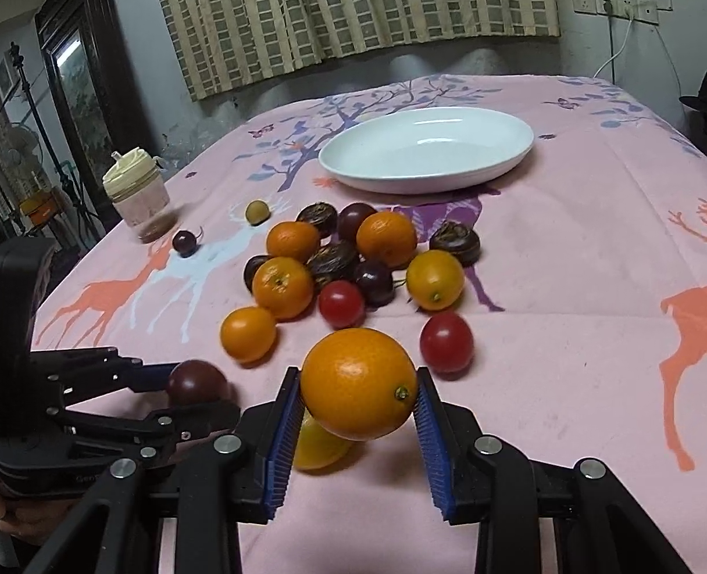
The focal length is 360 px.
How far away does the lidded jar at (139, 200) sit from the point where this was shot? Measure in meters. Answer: 0.410 meters.
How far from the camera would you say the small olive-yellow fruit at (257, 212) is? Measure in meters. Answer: 0.385 meters.
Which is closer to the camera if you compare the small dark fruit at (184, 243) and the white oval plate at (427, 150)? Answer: The small dark fruit.
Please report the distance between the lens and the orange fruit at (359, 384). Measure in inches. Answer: 4.1 inches.
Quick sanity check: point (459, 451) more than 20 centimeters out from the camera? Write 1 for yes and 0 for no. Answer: 0
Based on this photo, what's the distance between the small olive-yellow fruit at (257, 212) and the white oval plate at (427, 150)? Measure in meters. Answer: 0.224 meters.
